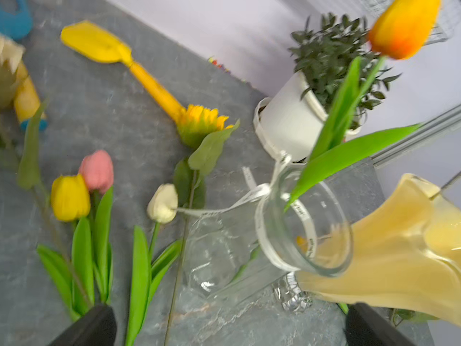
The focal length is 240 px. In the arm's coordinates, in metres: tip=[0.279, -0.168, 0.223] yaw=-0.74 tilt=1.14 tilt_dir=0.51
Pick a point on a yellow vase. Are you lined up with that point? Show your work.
Yellow vase: pixel (401, 246)
Where the gripper would land if lowered vertically: (106, 333)
Error right in the picture ≈ 0.197 m
Error up in the picture ≈ 0.062 m
Picture right, in the arm's axes = (cos(yaw), sin(yaw)) = (cos(-0.74), sin(-0.74)) = (0.738, -0.674)
Picture up, in the arm's axes = (-sin(yaw), cos(yaw)) = (0.674, 0.738)
Move = error right * picture right + error up * picture up = 0.197 * (0.738, -0.674) + 0.062 * (0.674, 0.738) = (0.187, -0.087) m
Target = tip + move = (0.279, -0.168) + (0.187, -0.087) = (0.466, -0.255) m
Length of the move = sqrt(0.187^2 + (-0.087)^2) = 0.206 m
Lined up (within 0.02 m)? 0.206 >= 0.02, so no
